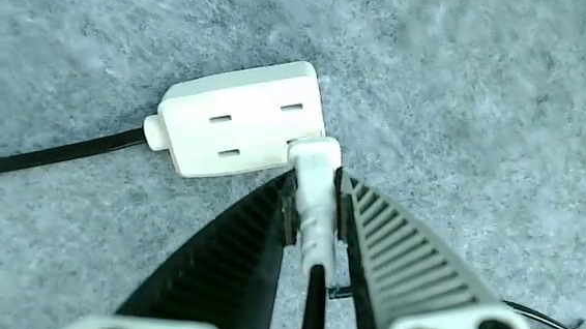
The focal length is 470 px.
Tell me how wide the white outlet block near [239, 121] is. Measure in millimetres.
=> 32 mm
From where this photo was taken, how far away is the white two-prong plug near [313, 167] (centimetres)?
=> 13.5 cm
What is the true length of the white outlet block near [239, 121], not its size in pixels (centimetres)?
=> 5.6 cm
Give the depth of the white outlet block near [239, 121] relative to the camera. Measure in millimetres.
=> 142 mm
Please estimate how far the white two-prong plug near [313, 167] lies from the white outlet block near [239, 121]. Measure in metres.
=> 0.027 m
